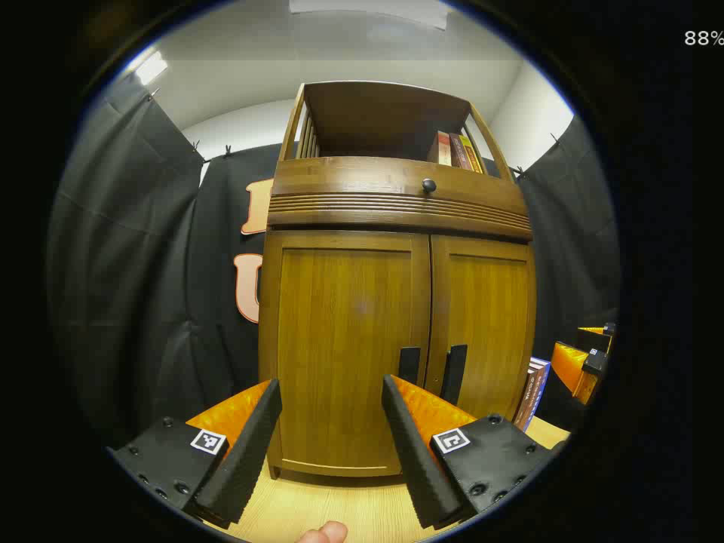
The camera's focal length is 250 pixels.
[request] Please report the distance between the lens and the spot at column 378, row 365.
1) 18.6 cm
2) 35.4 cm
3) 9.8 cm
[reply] 2)
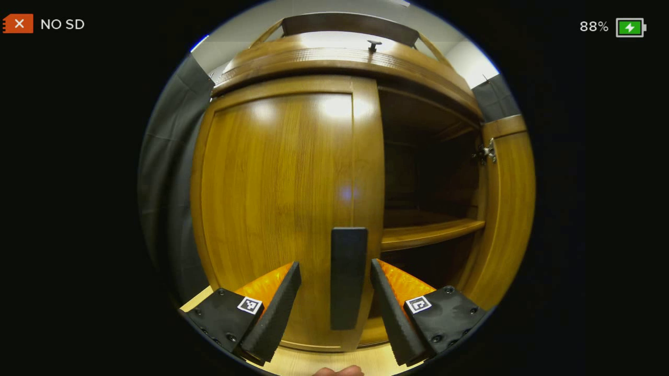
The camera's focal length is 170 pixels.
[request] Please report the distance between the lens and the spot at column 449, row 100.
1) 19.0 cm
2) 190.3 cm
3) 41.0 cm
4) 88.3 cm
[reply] 1)
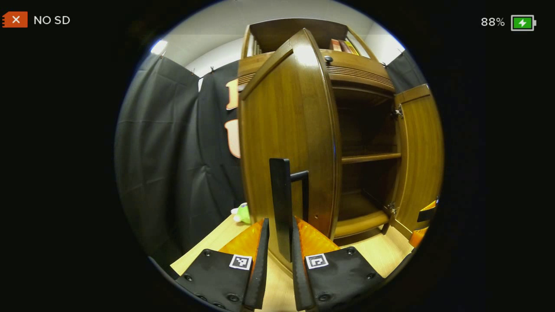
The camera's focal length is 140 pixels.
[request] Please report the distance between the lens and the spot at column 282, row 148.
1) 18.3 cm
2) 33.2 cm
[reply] 1)
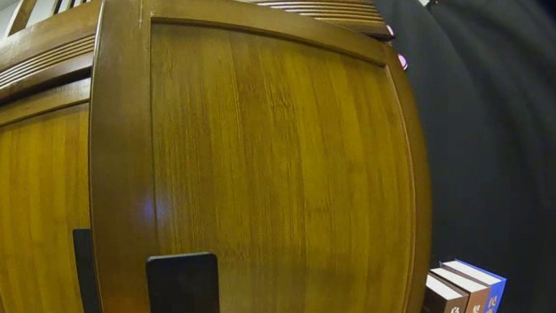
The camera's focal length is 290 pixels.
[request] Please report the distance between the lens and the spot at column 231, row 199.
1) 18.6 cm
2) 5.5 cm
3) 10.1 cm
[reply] 1)
